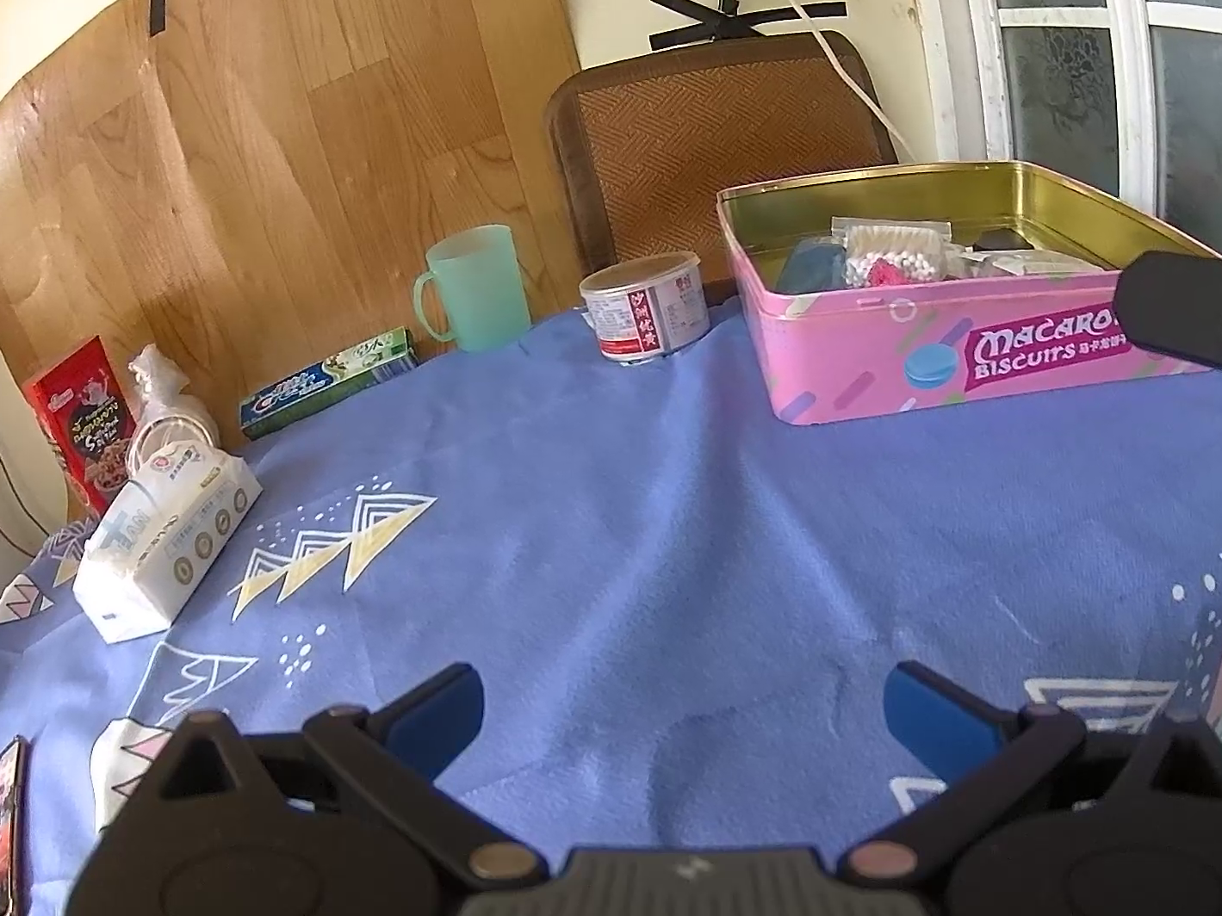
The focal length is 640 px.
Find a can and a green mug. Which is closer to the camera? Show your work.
Can: at (646, 311), depth ≈ 41.1 cm
Green mug: at (474, 290), depth ≈ 52.0 cm
Compare the depths: 41.1 < 52.0
Answer: can
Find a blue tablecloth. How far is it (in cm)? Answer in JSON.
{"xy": [677, 548], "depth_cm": 26.4}
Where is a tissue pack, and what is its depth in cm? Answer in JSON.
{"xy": [164, 544], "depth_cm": 30.3}
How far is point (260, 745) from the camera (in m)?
0.08
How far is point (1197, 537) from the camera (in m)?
0.21
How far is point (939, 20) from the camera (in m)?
0.54
